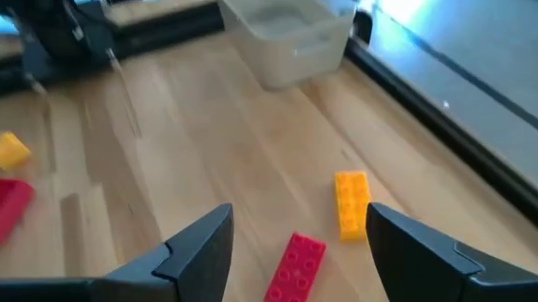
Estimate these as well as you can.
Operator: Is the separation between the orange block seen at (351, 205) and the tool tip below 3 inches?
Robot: No.
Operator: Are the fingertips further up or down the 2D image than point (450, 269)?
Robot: Up.
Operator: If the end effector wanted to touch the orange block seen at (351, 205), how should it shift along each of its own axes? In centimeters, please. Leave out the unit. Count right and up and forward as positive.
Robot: (5.9, -7.9, 15.3)
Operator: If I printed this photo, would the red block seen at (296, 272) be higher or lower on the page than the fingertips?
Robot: Lower.
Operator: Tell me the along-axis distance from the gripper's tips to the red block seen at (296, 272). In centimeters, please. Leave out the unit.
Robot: 10.5
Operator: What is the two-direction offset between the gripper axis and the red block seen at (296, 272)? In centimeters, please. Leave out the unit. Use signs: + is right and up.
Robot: (0.7, -11.4)
